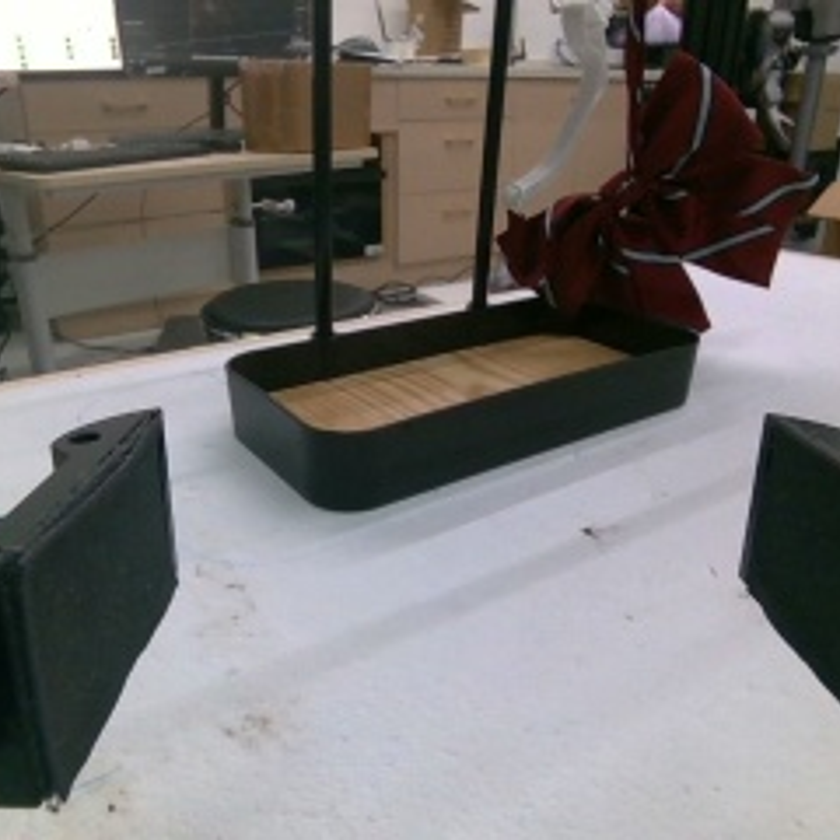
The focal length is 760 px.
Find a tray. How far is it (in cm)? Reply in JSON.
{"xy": [460, 369], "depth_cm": 36.6}
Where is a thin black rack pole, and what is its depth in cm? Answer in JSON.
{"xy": [484, 236], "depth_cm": 37.4}
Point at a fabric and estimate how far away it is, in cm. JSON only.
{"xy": [701, 201], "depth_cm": 37.7}
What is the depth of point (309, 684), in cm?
18.8
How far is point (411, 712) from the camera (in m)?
0.18
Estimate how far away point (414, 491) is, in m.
0.27
